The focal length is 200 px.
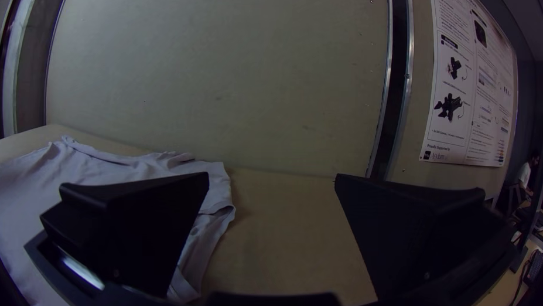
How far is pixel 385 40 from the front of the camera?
49.5 cm

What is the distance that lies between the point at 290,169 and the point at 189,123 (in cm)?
32.4

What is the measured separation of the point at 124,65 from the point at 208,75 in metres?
0.322

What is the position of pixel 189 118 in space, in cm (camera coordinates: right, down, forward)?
(-23.9, -9.5, 54.6)

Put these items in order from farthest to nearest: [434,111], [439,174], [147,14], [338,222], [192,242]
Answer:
[439,174], [434,111], [147,14], [338,222], [192,242]

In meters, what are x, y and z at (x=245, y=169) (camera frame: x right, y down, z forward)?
(-0.073, 0.046, 0.569)

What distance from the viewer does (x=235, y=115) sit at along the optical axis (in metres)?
0.548

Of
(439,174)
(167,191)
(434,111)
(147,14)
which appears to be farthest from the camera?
(439,174)

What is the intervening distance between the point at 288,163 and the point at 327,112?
0.603 feet

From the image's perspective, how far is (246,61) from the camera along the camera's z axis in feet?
1.671

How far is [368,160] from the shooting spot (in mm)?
600

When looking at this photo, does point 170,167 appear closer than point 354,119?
Yes

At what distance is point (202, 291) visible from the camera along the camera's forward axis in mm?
182

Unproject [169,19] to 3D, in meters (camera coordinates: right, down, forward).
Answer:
(-0.321, -0.402, 0.461)

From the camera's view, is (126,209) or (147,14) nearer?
(126,209)

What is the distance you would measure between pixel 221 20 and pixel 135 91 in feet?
1.152

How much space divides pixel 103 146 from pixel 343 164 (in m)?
0.745

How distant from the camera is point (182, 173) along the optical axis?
0.453m

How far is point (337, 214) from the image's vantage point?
39.5 centimetres

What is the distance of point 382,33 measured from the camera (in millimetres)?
489

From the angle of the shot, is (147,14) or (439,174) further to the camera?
(439,174)

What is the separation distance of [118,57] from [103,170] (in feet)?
1.355

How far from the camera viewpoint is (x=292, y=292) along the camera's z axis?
20.3 cm
